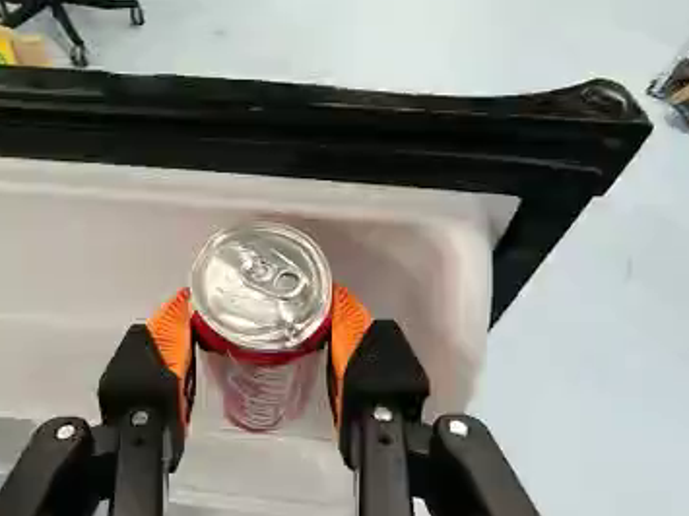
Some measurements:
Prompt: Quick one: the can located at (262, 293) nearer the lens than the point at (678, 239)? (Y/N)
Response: Y

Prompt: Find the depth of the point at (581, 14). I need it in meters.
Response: That's 2.30 meters.

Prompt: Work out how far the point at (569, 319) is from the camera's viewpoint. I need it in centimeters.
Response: About 117 centimeters.

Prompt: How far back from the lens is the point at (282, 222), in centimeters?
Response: 21 centimeters from the camera.

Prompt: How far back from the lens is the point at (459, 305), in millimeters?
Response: The depth is 206 millimeters.

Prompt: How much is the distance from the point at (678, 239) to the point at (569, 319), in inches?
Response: Roughly 18 inches in a straight line.

